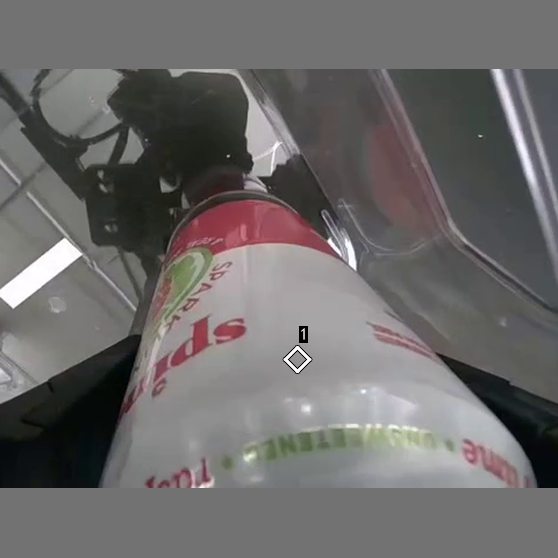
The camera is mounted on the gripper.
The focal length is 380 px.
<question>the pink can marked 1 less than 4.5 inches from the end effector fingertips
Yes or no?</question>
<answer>yes</answer>
